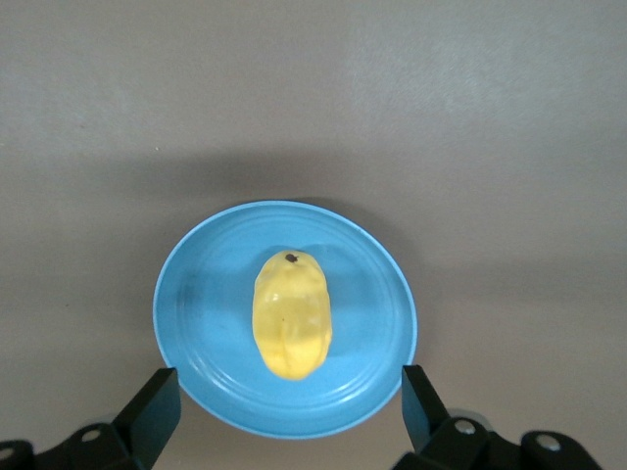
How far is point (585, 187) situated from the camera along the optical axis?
0.843 feet

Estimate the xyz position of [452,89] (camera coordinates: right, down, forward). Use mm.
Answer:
(90, -97, 248)

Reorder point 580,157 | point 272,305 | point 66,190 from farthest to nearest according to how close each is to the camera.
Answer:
point 66,190 → point 580,157 → point 272,305

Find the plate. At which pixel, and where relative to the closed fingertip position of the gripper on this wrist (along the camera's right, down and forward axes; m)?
(196, 294), offset (-0.082, -0.015, 0.130)

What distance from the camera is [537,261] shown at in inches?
10.77

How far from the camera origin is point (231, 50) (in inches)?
10.03

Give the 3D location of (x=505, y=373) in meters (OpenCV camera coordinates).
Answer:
(0.151, 0.109, 0.300)

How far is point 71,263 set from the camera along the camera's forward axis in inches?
12.19

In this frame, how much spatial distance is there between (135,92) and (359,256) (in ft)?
0.648

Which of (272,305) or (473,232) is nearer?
(272,305)

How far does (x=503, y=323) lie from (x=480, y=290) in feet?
0.110

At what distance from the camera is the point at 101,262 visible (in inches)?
12.07

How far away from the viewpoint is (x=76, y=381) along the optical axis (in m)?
0.341

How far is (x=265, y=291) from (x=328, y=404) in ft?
0.440

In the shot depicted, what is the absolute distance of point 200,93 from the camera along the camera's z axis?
0.264 m

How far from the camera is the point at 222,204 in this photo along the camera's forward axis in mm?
284

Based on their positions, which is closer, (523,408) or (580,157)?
(580,157)

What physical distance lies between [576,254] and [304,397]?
234 millimetres
